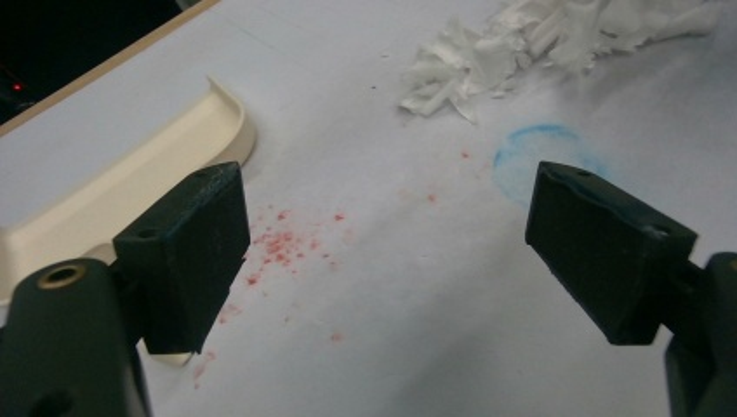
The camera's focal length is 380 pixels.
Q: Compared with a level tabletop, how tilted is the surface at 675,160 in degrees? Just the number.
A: 0
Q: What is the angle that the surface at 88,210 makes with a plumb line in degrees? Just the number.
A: 89
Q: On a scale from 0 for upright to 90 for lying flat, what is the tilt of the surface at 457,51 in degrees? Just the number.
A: 79
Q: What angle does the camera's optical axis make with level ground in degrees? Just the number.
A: 51
